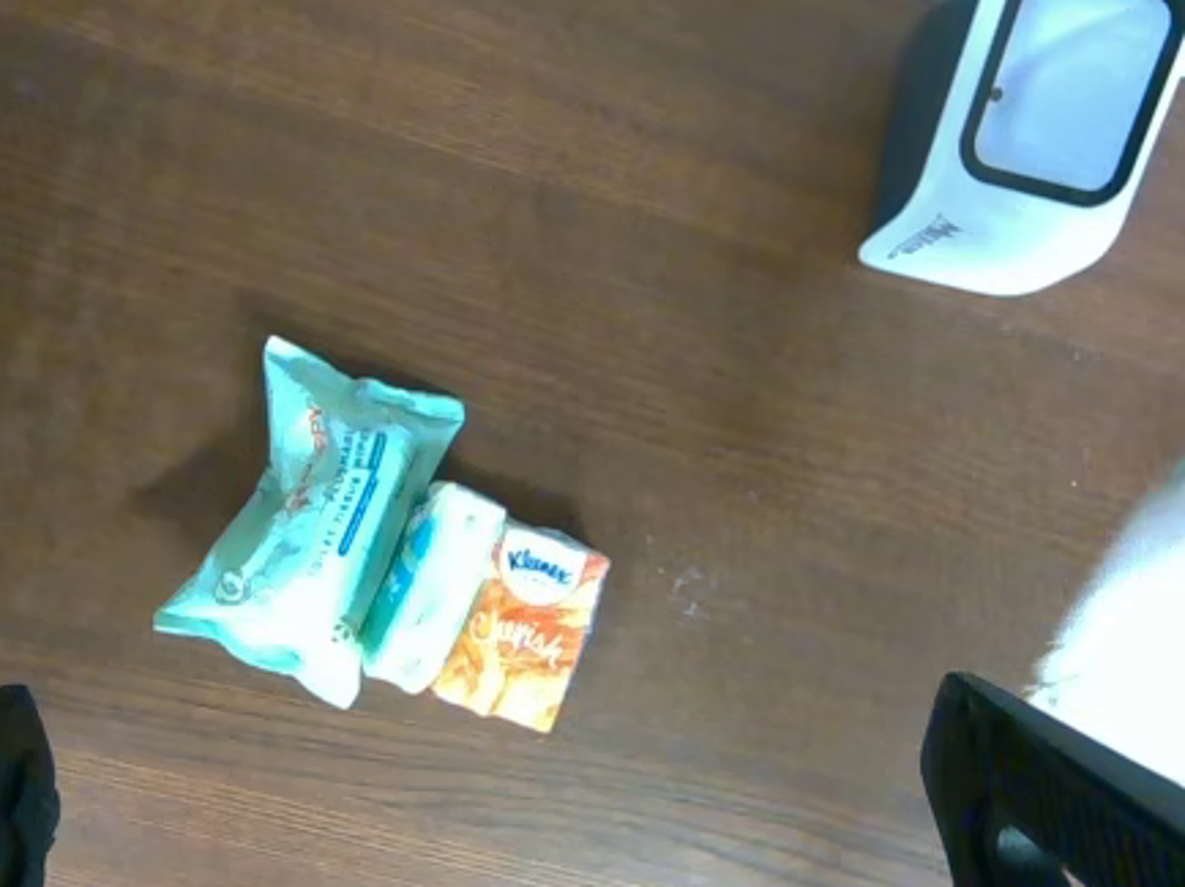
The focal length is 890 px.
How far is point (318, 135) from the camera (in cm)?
37.8
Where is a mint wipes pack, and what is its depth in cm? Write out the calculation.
Position in the image: (277, 596)
Edge pixels: (252, 663), (364, 379)
Size in pixels = sqrt((364 - 252)**2 + (663 - 379)**2) = 305 px
True size ~ 11.6 cm
Distance = focal length * true size / size in pixels = 890 * 11.6 / 305 = 33.8 cm
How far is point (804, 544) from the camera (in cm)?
39.6
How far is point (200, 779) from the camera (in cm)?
35.5
